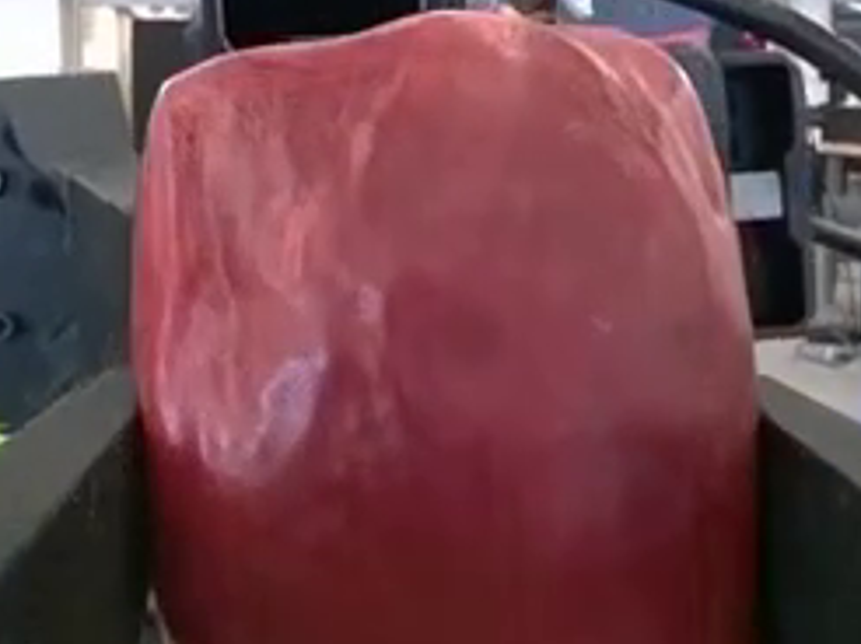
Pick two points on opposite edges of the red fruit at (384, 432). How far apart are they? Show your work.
True span: about 4.9 cm
Opposite edges: (148, 432), (754, 432)
Span in pixels = 754 - 148 = 606 px
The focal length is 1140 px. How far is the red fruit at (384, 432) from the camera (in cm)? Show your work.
Depth = focal length * true span / span in pixels = 1140 * 4.9 / 606 = 9.2 cm
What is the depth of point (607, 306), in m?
0.09
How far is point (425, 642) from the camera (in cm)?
8.6
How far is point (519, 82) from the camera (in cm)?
9.0
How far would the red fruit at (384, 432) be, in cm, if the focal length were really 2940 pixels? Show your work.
Depth = focal length * true span / span in pixels = 2940 * 4.9 / 606 = 23.8 cm
